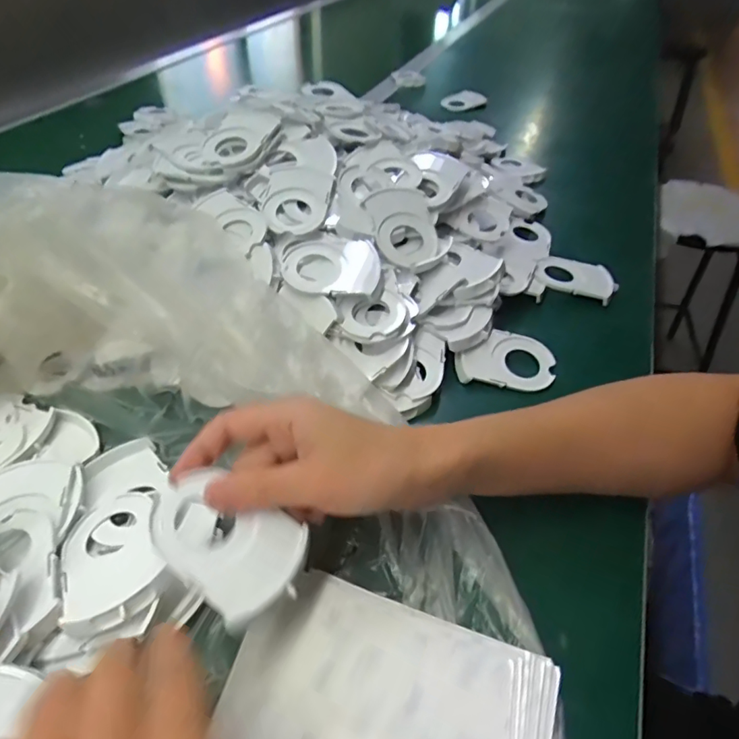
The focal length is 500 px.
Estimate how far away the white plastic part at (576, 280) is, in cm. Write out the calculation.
Edges: (536, 264), (616, 290)
Physical span ≈ 8.3 cm
Span in the image = √((616 − 536)² + (290 − 264)²) = 84 px
Depth = focal length × physical span ÷ span in the image = 500 × 8.3 ÷ 84 = 49.4 cm
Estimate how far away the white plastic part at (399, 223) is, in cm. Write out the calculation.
Edges: (386, 188), (417, 264)
Physical span ≈ 7.0 cm
Span in the image = √((417 − 386)² + (264 − 188)²) = 82 px
Depth = focal length × physical span ÷ span in the image = 500 × 7.0 ÷ 82 = 42.7 cm
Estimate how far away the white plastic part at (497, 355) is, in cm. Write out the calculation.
Edges: (454, 360), (554, 375)
Physical span ≈ 8.4 cm
Span in the image = √((554 − 454)² + (375 − 360)²) = 101 px
Depth = focal length × physical span ÷ span in the image = 500 × 8.4 ÷ 101 = 41.6 cm
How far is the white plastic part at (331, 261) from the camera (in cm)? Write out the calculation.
Edges: (280, 264), (381, 266)
Physical span ≈ 8.1 cm
Span in the image = √((381 − 280)² + (266 − 264)²) = 101 px
Depth = focal length × physical span ÷ span in the image = 500 × 8.1 ÷ 101 = 40.1 cm
